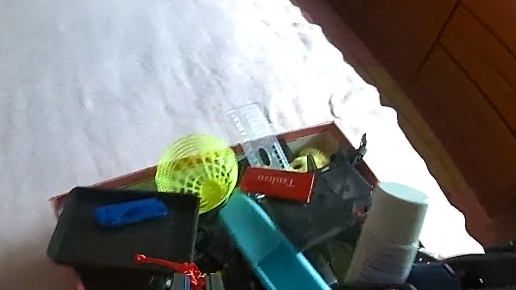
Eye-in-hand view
Query: Next: overall length of the black tray.
Result: 9.8 cm
Query: Next, the distance between the teal scoop near (273, 258) and the black tray near (126, 228).
Result: 10.5 cm
